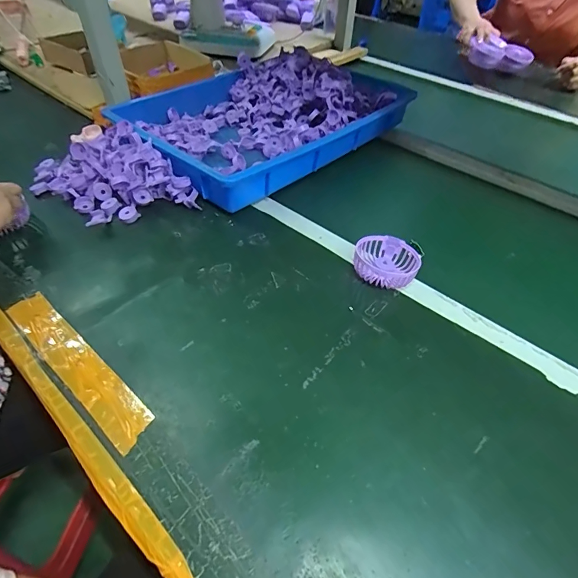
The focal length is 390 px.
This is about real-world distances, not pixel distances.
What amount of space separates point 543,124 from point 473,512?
1044 mm

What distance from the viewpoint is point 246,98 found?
0.859 m

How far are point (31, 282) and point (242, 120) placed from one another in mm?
524

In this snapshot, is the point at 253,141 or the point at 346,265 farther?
the point at 253,141

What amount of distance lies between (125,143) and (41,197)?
0.168m

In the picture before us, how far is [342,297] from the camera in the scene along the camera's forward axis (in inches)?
20.27

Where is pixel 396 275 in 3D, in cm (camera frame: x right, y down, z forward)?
(14.1, -1.7, 50.8)

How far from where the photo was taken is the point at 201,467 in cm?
37.6

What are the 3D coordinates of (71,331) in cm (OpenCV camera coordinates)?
(-26.7, 5.3, 47.6)

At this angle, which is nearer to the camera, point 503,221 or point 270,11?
point 503,221

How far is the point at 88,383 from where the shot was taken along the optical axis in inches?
16.98

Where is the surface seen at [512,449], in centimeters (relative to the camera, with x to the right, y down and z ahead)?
(22.1, 15.9, 38.4)

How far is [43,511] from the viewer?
104.0 centimetres

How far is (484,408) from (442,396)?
4.3 centimetres

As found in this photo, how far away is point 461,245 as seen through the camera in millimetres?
932

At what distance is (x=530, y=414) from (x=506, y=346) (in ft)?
0.286

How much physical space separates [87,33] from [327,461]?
104.2 centimetres

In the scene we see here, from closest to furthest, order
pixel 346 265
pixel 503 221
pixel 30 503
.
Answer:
1. pixel 346 265
2. pixel 503 221
3. pixel 30 503

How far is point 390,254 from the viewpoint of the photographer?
0.571 m

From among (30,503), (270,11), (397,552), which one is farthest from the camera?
(270,11)

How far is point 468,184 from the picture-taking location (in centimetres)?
86.0

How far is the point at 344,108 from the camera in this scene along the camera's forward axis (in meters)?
0.787

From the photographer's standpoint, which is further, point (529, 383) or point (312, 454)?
point (529, 383)
